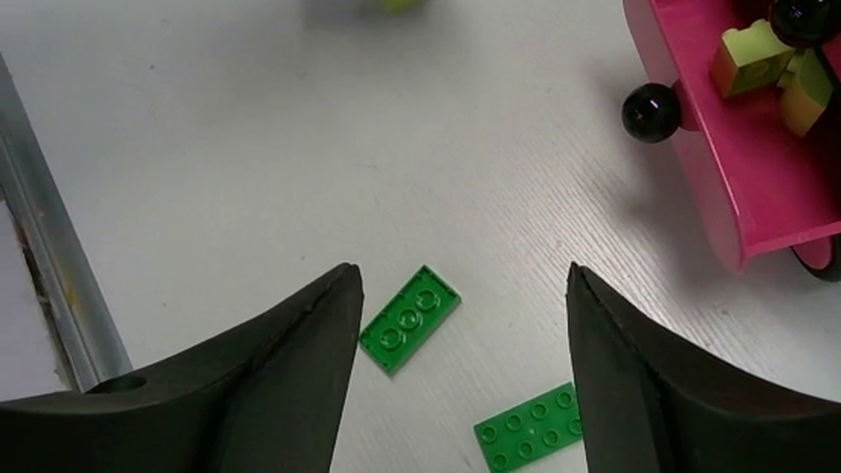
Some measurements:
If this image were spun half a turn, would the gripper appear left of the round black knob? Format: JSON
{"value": "no"}
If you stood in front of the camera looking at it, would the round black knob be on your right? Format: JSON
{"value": "no"}
